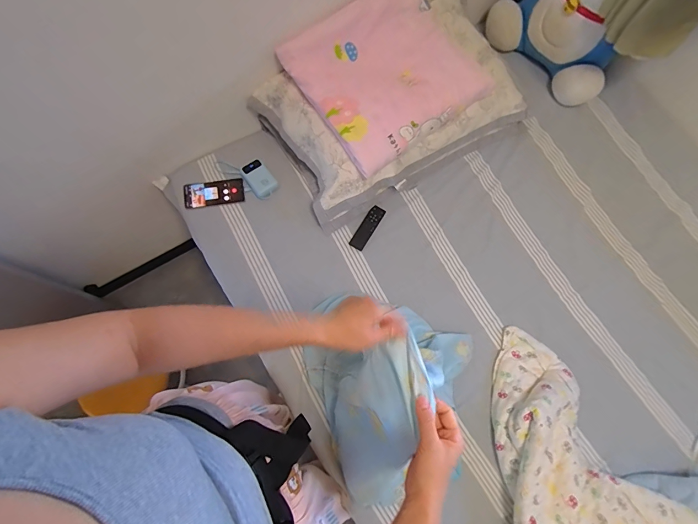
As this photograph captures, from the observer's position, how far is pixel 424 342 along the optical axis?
880 millimetres

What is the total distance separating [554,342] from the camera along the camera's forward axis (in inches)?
38.24

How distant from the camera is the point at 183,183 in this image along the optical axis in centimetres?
99.4

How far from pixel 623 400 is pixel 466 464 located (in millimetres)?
438

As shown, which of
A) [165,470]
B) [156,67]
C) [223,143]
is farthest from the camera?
[223,143]

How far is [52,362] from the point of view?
0.282 metres

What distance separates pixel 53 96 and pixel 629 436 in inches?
53.62

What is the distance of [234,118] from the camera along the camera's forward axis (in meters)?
0.963

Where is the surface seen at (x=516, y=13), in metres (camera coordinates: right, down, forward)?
(0.503, -0.744, 1.110)

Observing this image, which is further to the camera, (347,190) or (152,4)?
(347,190)

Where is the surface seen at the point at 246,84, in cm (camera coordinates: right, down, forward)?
(-24.5, -42.4, 88.4)

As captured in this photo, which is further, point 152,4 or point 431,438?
point 152,4

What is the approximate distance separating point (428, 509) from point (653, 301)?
95.8cm

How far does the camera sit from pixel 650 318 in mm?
993

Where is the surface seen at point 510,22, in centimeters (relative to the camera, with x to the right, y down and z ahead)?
(49.2, -72.9, 112.8)

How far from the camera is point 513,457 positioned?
82.5 centimetres

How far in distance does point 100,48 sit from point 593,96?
48.02 inches

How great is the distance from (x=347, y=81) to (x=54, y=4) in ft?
1.918

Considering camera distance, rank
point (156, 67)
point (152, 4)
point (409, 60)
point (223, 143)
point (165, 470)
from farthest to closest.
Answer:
point (223, 143)
point (409, 60)
point (156, 67)
point (152, 4)
point (165, 470)

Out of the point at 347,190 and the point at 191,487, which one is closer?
the point at 191,487

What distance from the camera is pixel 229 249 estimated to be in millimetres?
1002

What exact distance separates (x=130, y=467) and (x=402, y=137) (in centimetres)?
80.9

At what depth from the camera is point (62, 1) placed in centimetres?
40.9
